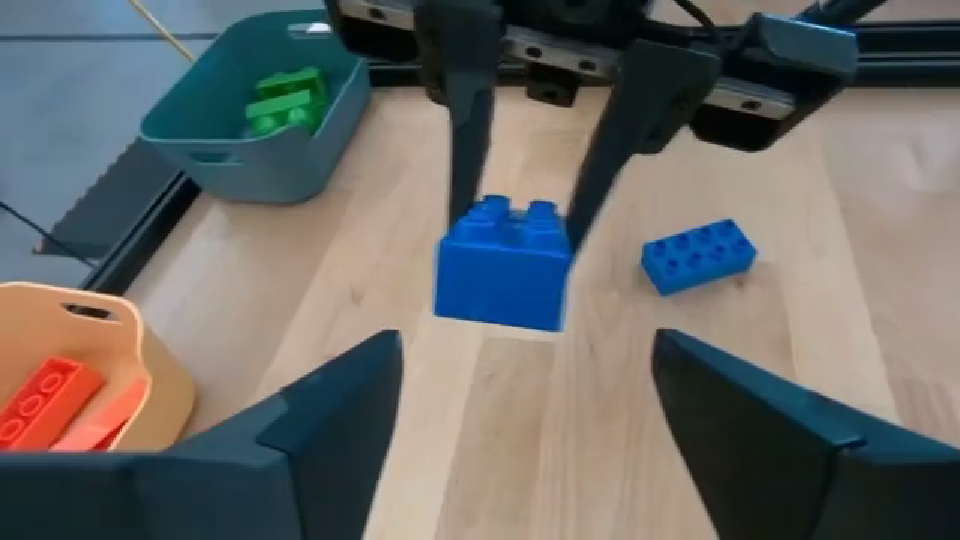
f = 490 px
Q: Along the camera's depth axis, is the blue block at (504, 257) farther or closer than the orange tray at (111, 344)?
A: Closer.
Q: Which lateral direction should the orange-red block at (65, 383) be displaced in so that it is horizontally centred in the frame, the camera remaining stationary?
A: Right.
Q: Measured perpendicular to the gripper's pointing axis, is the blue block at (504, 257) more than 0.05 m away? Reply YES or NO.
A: NO.
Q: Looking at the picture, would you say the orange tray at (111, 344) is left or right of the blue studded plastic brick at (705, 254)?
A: Left.
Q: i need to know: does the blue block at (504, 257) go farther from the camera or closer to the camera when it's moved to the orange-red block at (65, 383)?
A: Farther.
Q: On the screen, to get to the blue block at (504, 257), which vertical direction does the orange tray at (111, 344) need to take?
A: Up.
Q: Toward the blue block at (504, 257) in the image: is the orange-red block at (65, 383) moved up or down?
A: Up.
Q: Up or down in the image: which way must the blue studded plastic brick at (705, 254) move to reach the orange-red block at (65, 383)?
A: Down.
